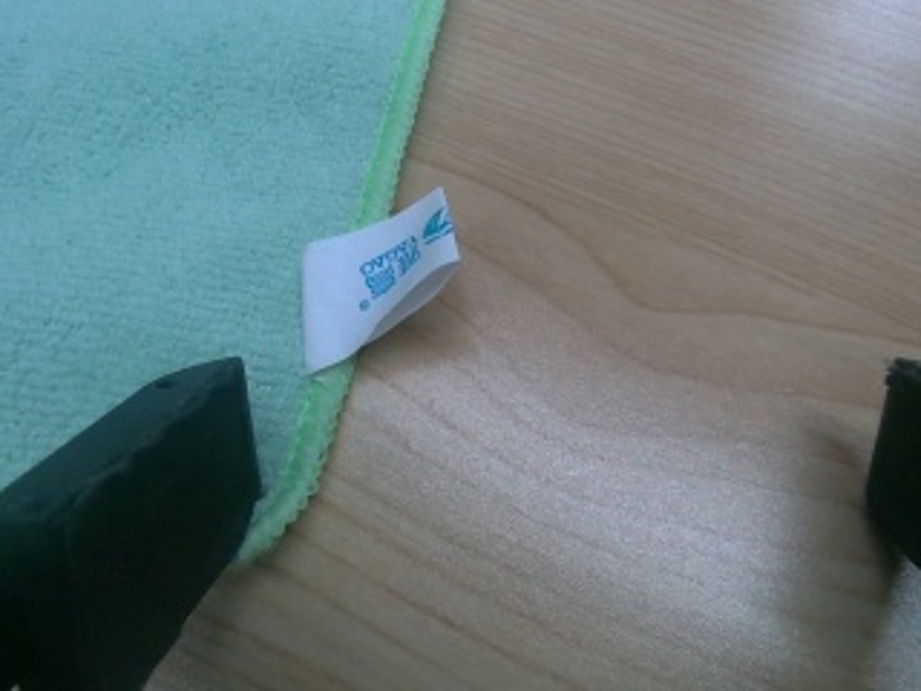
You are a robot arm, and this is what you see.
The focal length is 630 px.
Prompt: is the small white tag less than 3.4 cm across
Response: yep

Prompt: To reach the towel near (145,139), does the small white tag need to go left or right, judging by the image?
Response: left

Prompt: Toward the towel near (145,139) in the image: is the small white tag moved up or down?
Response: up

